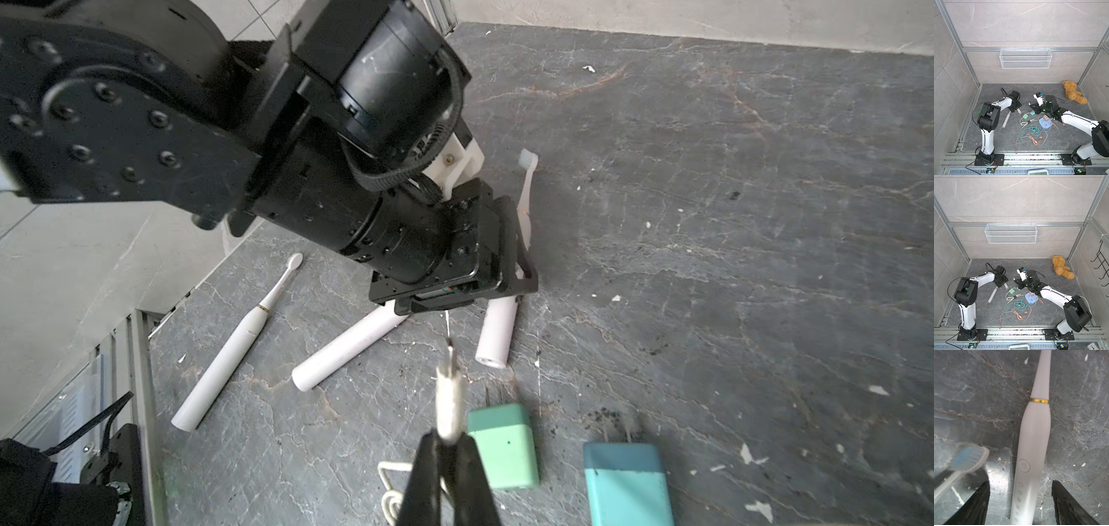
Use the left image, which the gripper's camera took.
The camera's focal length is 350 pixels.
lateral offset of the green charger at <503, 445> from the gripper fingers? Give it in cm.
3.2 centimetres to the right
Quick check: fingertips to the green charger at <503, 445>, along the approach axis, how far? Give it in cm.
9.1 centimetres
